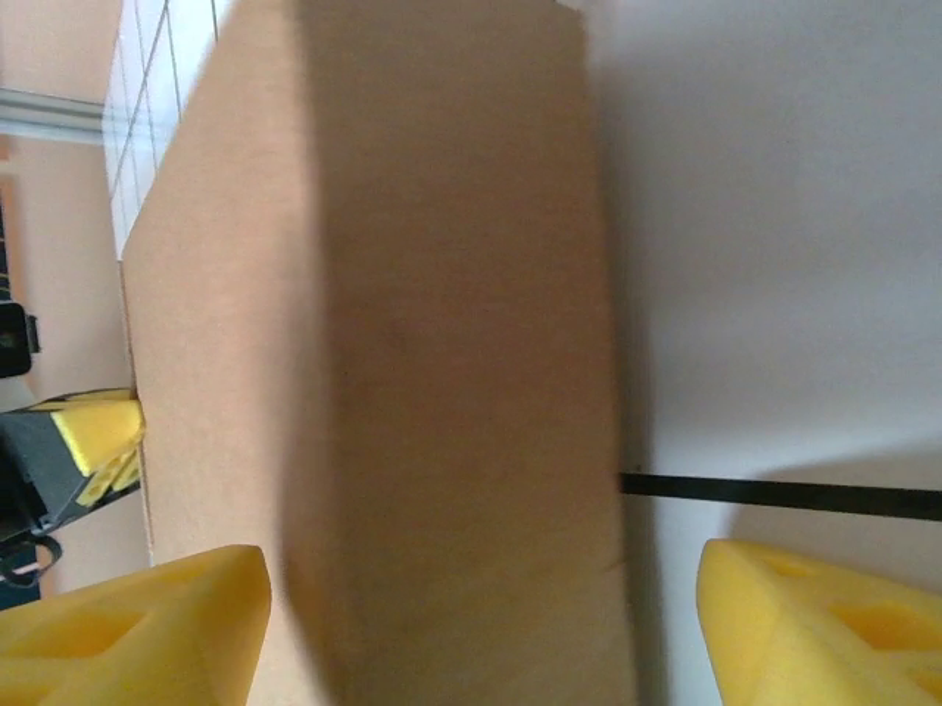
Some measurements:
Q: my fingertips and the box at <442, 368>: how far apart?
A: ~3 centimetres.
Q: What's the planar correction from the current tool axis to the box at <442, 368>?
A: 1 centimetre to the left; 3 centimetres up.
